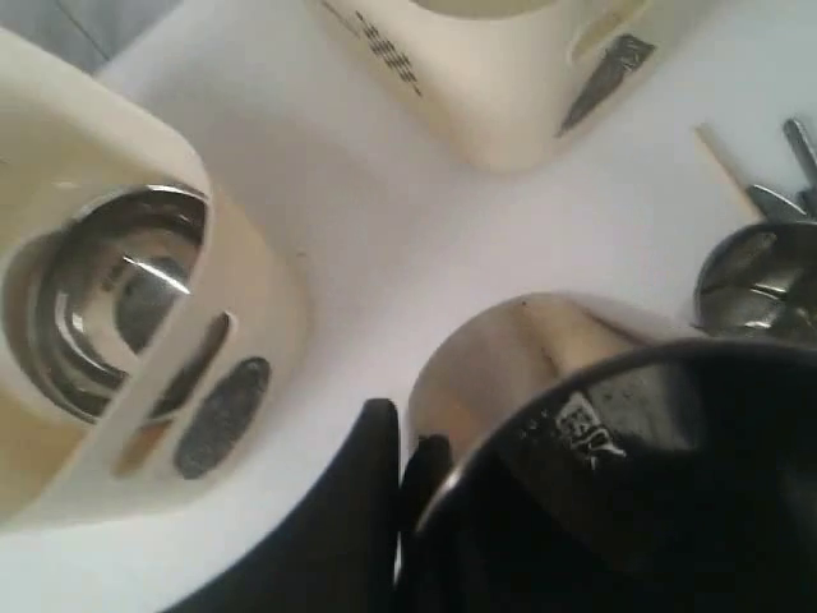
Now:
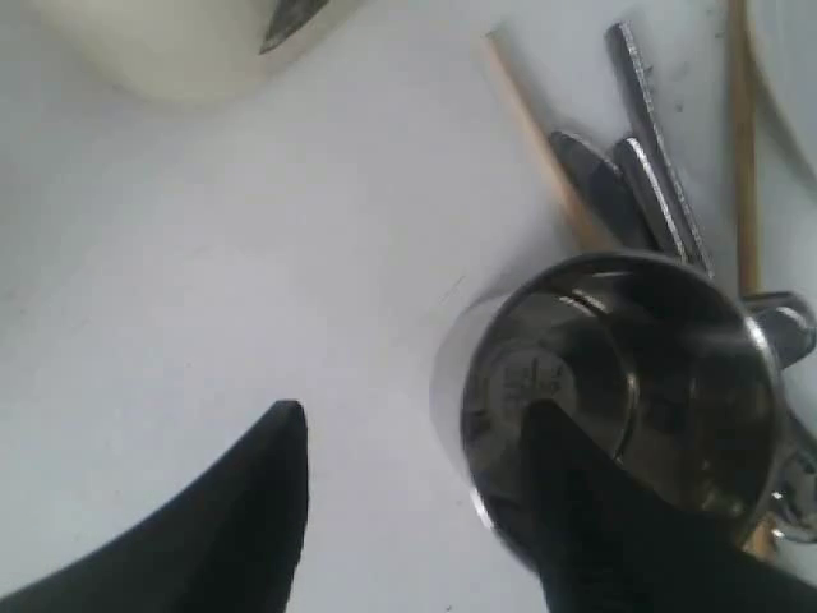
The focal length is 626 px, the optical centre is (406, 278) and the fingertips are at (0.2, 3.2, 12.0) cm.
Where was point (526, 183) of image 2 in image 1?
[728, 215]
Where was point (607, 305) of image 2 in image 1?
[786, 288]
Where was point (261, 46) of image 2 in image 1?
[555, 133]
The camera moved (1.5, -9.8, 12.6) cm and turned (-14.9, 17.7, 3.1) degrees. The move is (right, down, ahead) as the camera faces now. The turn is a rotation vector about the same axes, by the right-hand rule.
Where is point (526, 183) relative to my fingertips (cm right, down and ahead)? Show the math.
Same point in image 1: (728, 215)
Lens distortion: small
Corrected for the turn = (728, 215) rotated by (14.9, -17.7, -3.1) degrees = (514, 45)
Disparity in y = 45 - 183 = -138 px
Pixels from centre = 45 - 278 = -233 px
Depth = (focal length * move down - pixels from centre * move ahead) / disparity = (626 * (-9.8) - (-233) * 12.6) / (-138) = (-6134.8 - (-2935.8)) / (-138) = -3199 / (-138) = 23.2 cm
Right of the camera = (x - centre x) * depth / focal length = (526 - 406) * 23.2 / 626 = 4.4 cm
Down from the camera = (y - centre y) * depth / focal length = (183 - 278) * 23.2 / 626 = -3.5 cm
From the fingertips = (right, down, depth) - fingertips = (4.4, -3.5, 23.2) - (0.2, 3.2, 12.0) = (4.2, -6.7, 11.2) cm
Would closing now pinch that exact spot? no
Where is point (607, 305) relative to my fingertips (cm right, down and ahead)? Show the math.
Same point in image 1: (786, 288)
Lens distortion: small
Corrected for the turn = (786, 288) rotated by (14.9, -17.7, -3.1) degrees = (560, 116)
Disparity in y = 116 - 305 = -189 px
Pixels from centre = 116 - 278 = -162 px
Depth = (focal length * move down - pixels from centre * move ahead) / disparity = (626 * (-9.8) - (-162) * 12.6) / (-189) = (-6134.8 - (-2041.2)) / (-189) = -4093.6 / (-189) = 21.7 cm
Right of the camera = (x - centre x) * depth / focal length = (607 - 406) * 21.7 / 626 = 7.0 cm
Down from the camera = (y - centre y) * depth / focal length = (305 - 278) * 21.7 / 626 = 0.9 cm
From the fingertips = (right, down, depth) - fingertips = (7.0, 0.9, 21.7) - (0.2, 3.2, 12.0) = (6.8, -2.3, 9.7) cm
Would closing now pinch that exact spot? no
